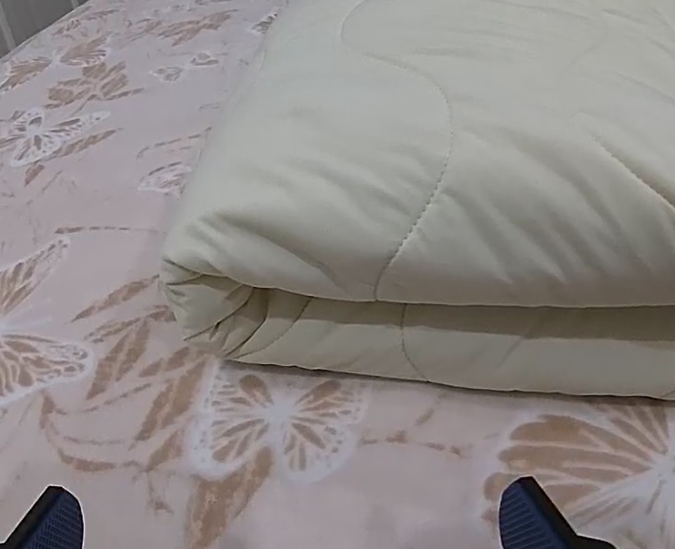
<question>Quick one: the surface at <40, 228> nearer the lens than the surface at <573, 56>?</question>
<answer>No.</answer>
<question>Less than 4 inches between the lens and the surface at <529, 456>?</question>
<answer>No.</answer>
<question>How far back from the lens is the surface at <36, 234>? A rough figure will do.</question>
<answer>Around 12 inches.</answer>
<question>Which is the closer of the two, the surface at <346, 148> or the surface at <219, 424>?</question>
<answer>The surface at <346, 148>.</answer>
<question>distance from camera to the surface at <226, 31>? A rough figure will do.</question>
<answer>Around 22 inches.</answer>
<question>Next, the distance between the surface at <573, 56> and the surface at <40, 228>. A rough figure will do.</question>
<answer>Around 12 inches.</answer>
